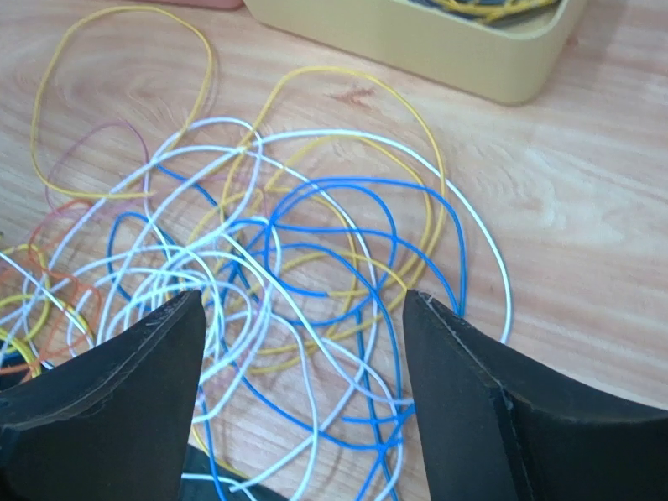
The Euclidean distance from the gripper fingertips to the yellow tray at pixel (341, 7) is 7.1 in.
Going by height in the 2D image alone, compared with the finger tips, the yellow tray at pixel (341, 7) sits higher.
